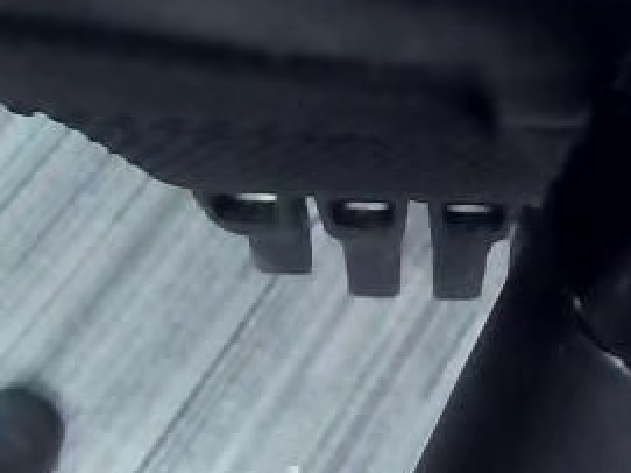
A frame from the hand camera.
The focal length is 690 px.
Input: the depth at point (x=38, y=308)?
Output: The depth of point (x=38, y=308) is 58.5 cm.
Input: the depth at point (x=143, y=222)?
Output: The depth of point (x=143, y=222) is 61.7 cm.
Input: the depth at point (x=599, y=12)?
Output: The depth of point (x=599, y=12) is 4.5 cm.
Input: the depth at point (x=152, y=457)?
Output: The depth of point (x=152, y=457) is 55.9 cm.
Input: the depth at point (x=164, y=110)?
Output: The depth of point (x=164, y=110) is 6.3 cm.
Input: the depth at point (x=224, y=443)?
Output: The depth of point (x=224, y=443) is 56.9 cm.
